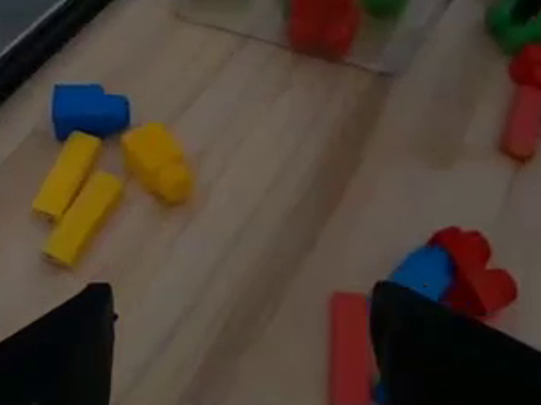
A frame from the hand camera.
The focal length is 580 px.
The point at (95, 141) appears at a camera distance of 16.8 in.
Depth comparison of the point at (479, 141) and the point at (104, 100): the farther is the point at (479, 141).
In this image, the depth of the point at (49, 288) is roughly 14.7 in.
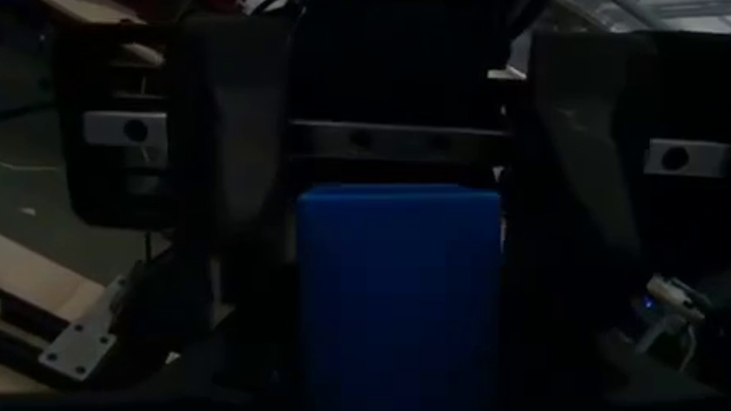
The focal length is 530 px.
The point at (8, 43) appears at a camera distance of 136.3 in.
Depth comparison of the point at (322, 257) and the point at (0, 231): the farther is the point at (0, 231).
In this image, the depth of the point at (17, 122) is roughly 106.3 in.
